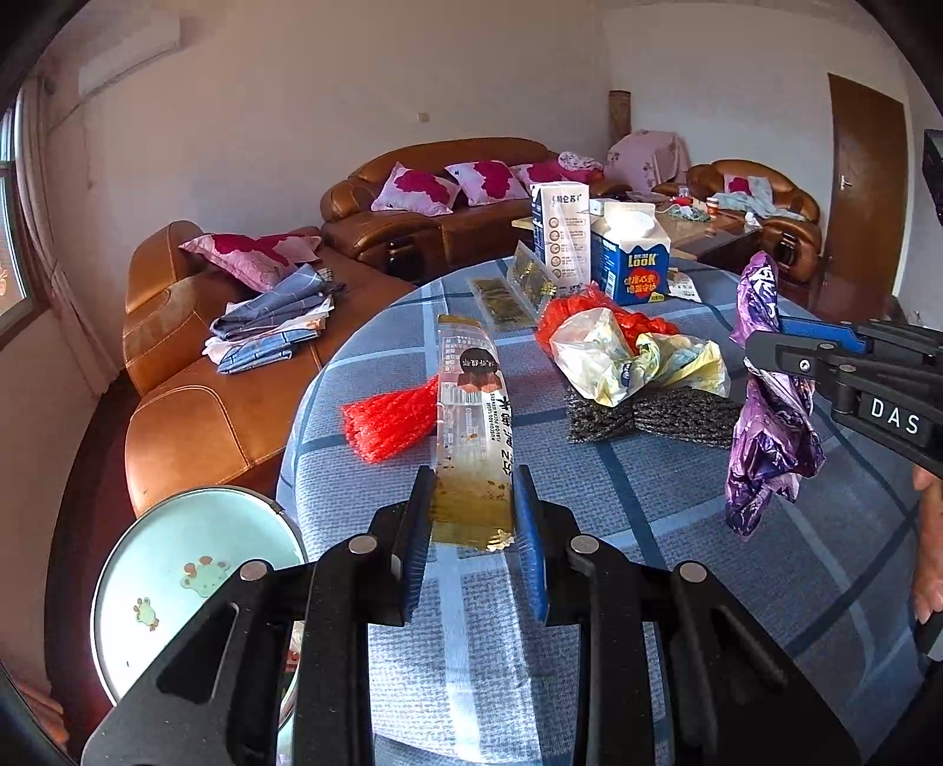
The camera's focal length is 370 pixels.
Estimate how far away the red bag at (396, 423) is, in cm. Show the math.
Physical size ≈ 3.6 cm
Endpoints: (387, 393), (405, 449)
Size in pixels = sqrt((405 - 387)^2 + (449 - 393)^2) = 59 px
Depth = focal length * physical size / size in pixels = 370 * 3.6 / 59 = 22.6 cm
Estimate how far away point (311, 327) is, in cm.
82.3
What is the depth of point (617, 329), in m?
0.225
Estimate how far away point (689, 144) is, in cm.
268.0
